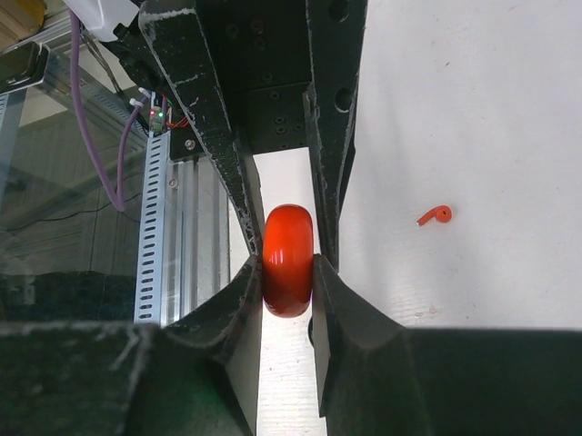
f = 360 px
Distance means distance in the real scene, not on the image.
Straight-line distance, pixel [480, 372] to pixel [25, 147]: 766 millimetres.
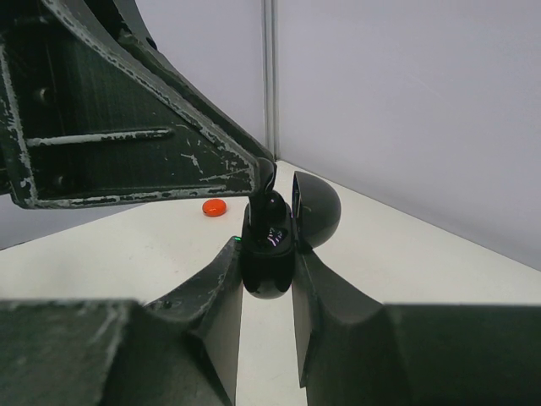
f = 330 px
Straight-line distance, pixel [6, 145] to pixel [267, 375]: 340 millimetres.
